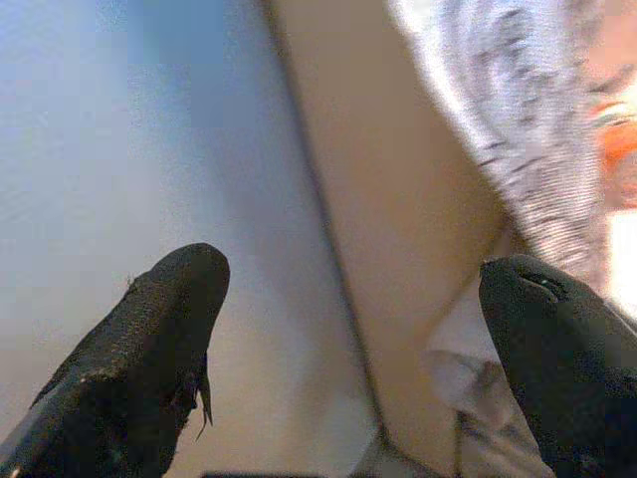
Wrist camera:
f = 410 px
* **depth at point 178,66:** 9.5 inches
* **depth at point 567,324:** 2.7 inches
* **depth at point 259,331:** 14.7 inches
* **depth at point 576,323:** 2.7 inches
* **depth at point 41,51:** 7.5 inches
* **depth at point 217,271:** 3.7 inches
